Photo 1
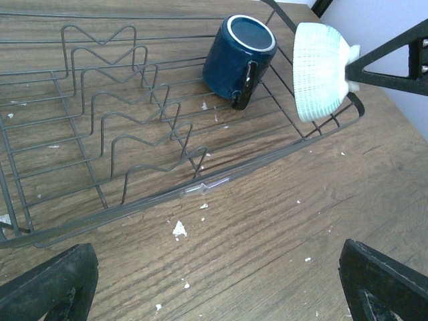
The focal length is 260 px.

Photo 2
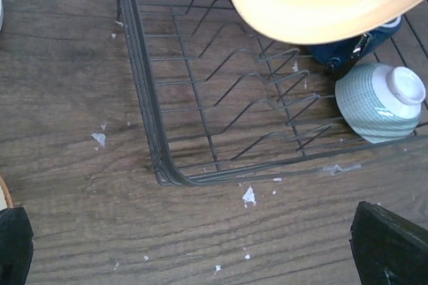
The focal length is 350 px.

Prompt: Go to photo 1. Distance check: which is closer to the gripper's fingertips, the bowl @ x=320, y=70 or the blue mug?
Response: The bowl.

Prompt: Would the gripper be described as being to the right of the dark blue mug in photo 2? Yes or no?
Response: No.

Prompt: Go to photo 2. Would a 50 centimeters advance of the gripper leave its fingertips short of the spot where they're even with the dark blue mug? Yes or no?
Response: No.

